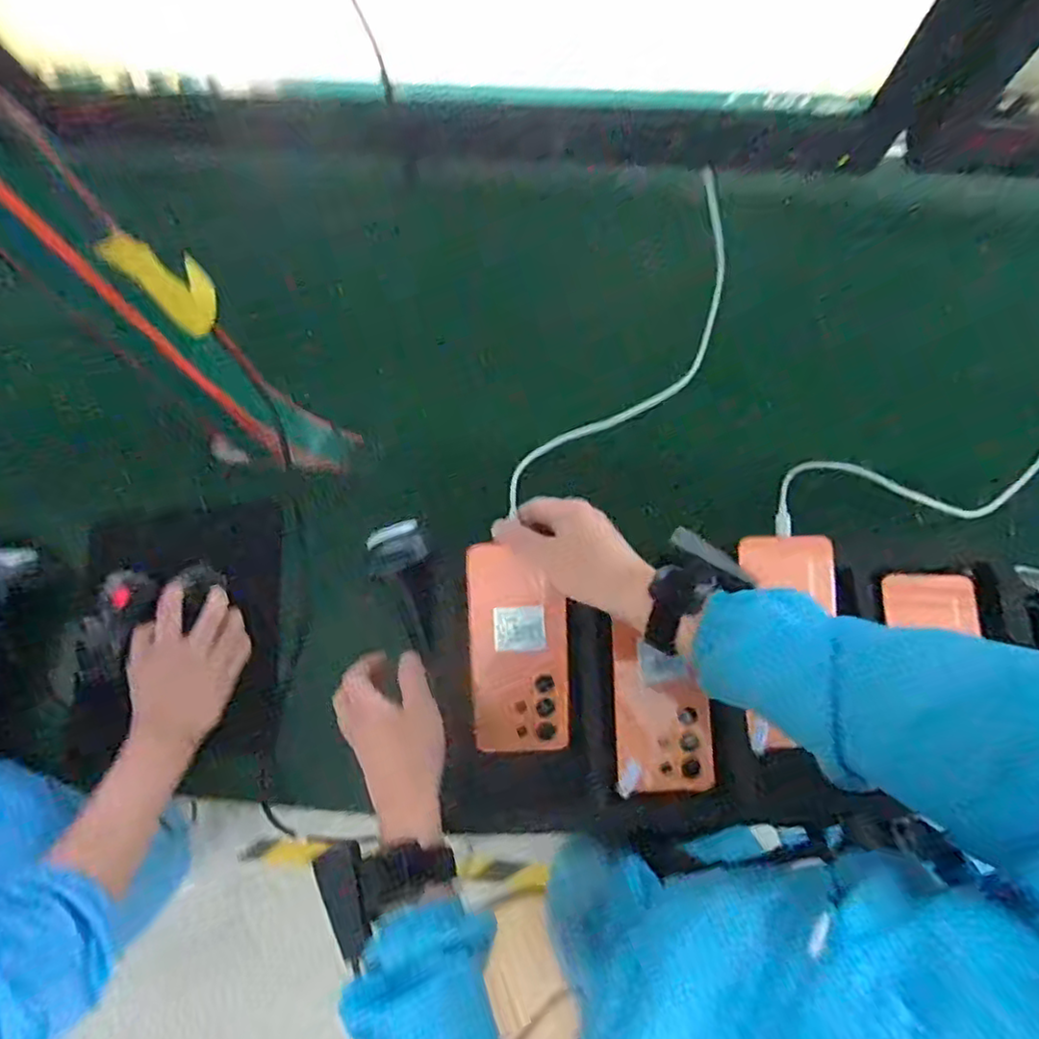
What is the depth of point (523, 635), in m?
0.505
